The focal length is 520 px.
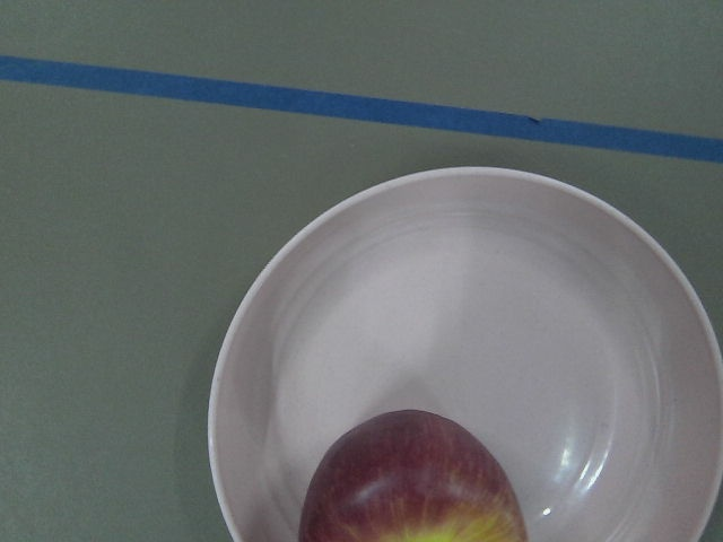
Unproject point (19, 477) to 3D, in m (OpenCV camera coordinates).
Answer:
(-0.151, 0.090, 0.230)

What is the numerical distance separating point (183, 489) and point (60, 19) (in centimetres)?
20.7

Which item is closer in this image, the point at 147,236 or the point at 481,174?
the point at 481,174

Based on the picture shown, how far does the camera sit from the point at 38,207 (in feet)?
0.732

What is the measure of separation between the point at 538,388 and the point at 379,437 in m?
0.078

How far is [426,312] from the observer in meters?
0.219

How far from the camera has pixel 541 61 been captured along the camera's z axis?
22.1 cm

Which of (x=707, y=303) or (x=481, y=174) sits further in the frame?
(x=707, y=303)

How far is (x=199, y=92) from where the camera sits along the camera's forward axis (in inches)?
8.69

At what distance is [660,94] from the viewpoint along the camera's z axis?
0.222 metres

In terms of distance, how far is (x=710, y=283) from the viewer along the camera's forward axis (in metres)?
0.227

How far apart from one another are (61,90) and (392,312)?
168 millimetres

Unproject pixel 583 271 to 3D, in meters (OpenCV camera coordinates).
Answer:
(0.091, -0.001, 0.215)

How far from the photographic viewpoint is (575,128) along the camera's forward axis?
0.730 ft

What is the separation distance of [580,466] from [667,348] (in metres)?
0.061

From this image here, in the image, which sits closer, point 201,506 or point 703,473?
point 703,473

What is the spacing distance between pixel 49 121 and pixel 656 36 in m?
0.259

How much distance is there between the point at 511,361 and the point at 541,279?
0.037 meters

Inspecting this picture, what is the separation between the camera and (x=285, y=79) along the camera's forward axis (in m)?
0.221

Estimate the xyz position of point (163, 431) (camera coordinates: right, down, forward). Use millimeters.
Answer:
(-87, 69, 229)

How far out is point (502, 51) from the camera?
221 millimetres
